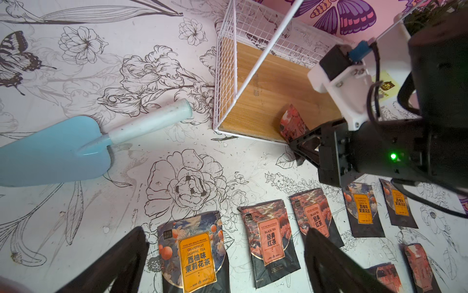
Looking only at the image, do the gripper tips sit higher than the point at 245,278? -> Yes
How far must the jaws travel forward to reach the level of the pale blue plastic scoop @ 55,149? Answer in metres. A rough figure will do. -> 0.09 metres
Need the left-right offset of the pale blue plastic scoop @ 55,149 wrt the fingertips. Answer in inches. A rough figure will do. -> 7 inches left
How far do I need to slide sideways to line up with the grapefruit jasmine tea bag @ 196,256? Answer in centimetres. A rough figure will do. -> 3 centimetres left
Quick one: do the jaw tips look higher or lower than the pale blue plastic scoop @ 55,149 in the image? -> Lower
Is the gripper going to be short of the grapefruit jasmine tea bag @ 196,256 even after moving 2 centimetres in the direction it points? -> Yes
